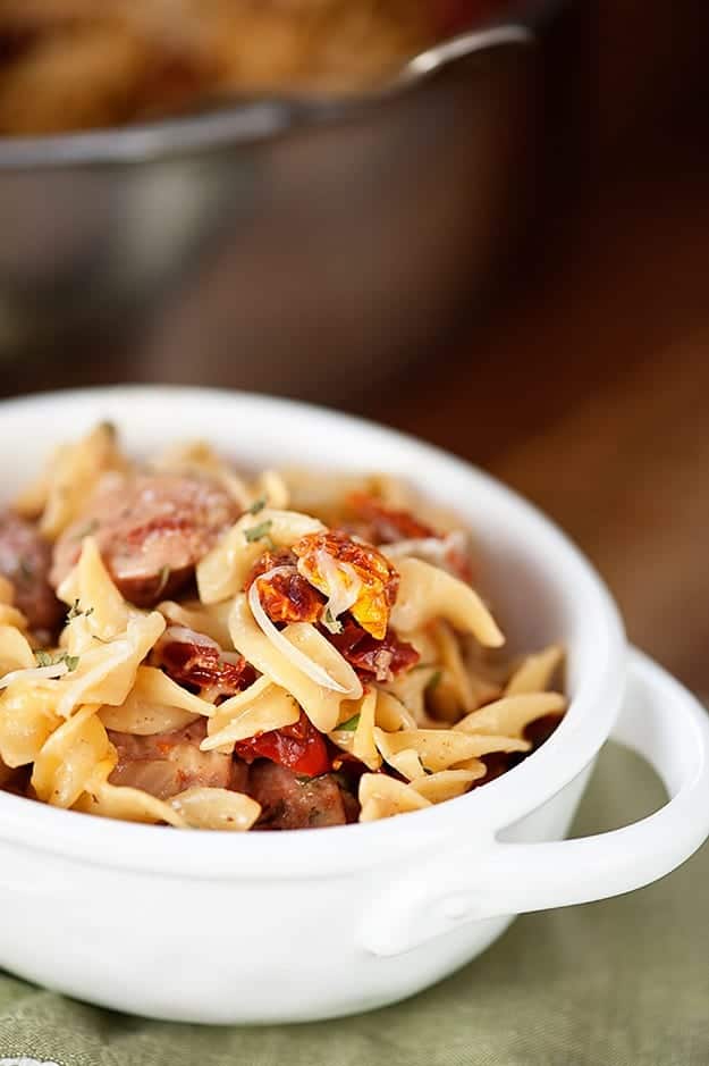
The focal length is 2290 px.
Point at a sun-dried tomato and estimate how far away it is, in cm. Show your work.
Location: (351, 576)
Opposite edges: (306, 536), (389, 610)
Apparent size = sqrt((389 - 306)^2 + (610 - 536)^2) = 111 px
Real size ≈ 1.9 cm
Depth = focal length * real size / apparent size = 2290 * 1.9 / 111 = 39.2 cm
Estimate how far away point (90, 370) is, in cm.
54.6
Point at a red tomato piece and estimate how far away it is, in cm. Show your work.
Location: (289, 748)
Opposite edges: (235, 745), (328, 752)
Apparent size = sqrt((328 - 235)^2 + (752 - 745)^2) = 93 px
Real size ≈ 1.6 cm
Depth = focal length * real size / apparent size = 2290 * 1.6 / 93 = 39.4 cm
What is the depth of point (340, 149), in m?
0.52
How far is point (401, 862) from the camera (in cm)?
36.5
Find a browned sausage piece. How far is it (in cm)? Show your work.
Location: (149, 533)
Opposite edges: (53, 564), (235, 503)
Apparent size = sqrt((235 - 53)^2 + (564 - 503)^2) = 192 px
Real size ≈ 3.5 cm
Depth = focal length * real size / apparent size = 2290 * 3.5 / 192 = 41.7 cm
